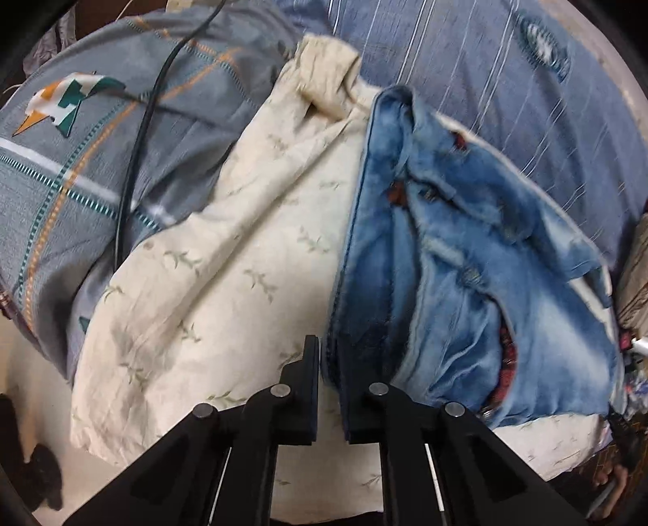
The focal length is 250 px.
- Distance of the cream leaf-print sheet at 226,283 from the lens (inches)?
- 6.1 in.
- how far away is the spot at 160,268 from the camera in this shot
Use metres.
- 0.120 m.
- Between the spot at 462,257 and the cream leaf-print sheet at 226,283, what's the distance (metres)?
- 0.164 m.
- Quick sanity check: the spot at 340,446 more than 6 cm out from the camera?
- Yes.
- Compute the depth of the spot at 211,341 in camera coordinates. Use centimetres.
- 13.9 cm.
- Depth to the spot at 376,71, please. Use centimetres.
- 30.1 cm.
